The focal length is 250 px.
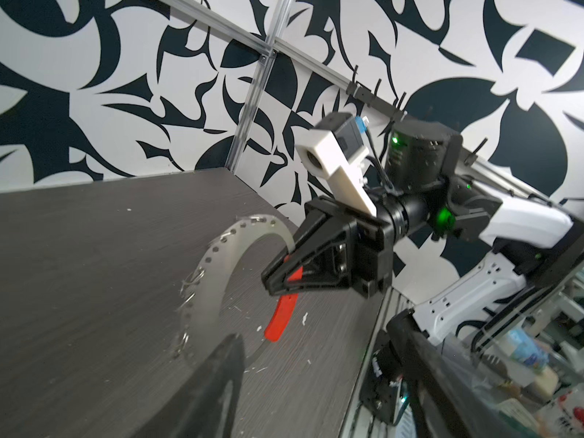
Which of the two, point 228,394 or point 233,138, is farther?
point 233,138

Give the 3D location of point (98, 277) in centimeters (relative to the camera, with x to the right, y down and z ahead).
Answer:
(-32.2, 9.1, 46.0)

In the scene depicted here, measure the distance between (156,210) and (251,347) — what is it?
39.2cm

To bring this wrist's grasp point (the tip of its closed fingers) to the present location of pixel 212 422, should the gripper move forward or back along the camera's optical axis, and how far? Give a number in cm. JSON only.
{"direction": "back", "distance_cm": 1.7}

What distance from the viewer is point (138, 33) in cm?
55.0

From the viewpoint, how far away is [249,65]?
81.5 cm

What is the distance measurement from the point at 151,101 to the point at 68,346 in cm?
52.0

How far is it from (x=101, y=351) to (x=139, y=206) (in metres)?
0.33

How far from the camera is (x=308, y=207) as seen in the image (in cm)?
25.5

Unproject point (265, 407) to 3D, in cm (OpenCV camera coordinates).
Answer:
(-3.8, 27.3, 39.9)

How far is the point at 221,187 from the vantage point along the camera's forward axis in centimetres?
84.9

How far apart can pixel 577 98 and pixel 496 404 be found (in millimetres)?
713

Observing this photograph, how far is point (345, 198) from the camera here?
21.6cm

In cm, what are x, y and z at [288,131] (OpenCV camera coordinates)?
(-0.5, -29.2, 86.4)

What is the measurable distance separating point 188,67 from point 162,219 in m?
0.38

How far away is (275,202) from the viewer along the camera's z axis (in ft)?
3.17

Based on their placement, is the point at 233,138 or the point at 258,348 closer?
the point at 258,348

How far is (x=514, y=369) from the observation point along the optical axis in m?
0.64

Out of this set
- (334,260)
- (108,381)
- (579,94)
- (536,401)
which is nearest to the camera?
(334,260)

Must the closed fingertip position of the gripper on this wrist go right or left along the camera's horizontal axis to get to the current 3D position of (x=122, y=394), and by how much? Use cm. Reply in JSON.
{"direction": "left", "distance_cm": 22.6}

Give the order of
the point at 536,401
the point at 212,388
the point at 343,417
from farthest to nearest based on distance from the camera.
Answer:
1. the point at 536,401
2. the point at 343,417
3. the point at 212,388

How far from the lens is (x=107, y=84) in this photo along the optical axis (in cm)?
56.6

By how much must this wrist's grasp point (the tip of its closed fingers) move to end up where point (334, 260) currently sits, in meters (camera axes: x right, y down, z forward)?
(0.029, -0.013, 0.124)

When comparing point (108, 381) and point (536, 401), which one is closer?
point (108, 381)

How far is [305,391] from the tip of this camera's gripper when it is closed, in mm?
418

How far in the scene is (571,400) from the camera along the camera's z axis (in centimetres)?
51.7

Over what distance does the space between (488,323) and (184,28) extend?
3.565 feet
